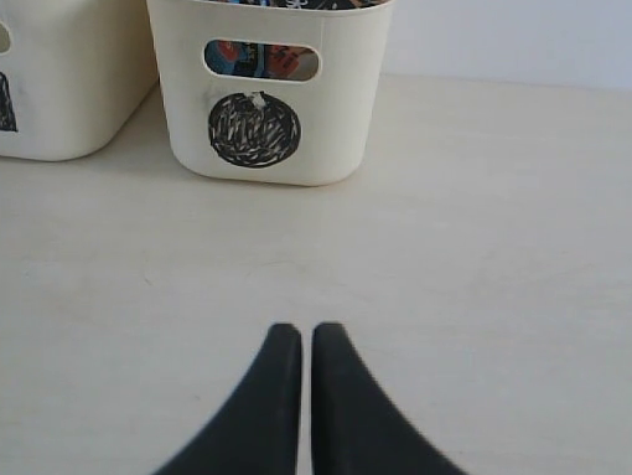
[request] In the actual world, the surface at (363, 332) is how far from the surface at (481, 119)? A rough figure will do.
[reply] It's about 31 centimeters.
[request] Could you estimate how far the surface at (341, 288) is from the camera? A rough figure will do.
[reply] Looks like 39 centimeters.
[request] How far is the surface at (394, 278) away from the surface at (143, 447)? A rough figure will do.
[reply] I'd say 18 centimeters.
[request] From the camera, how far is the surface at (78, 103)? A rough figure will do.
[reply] The depth is 45 centimeters.
